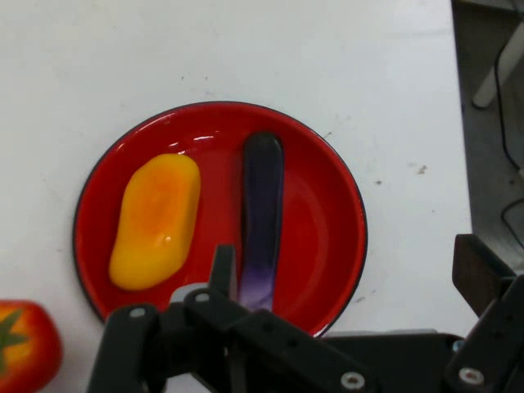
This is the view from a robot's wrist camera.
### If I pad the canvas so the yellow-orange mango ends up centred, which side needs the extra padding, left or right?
left

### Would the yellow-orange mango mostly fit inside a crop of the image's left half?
yes

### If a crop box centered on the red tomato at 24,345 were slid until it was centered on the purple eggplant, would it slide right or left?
right

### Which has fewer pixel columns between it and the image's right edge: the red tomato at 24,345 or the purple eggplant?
the purple eggplant

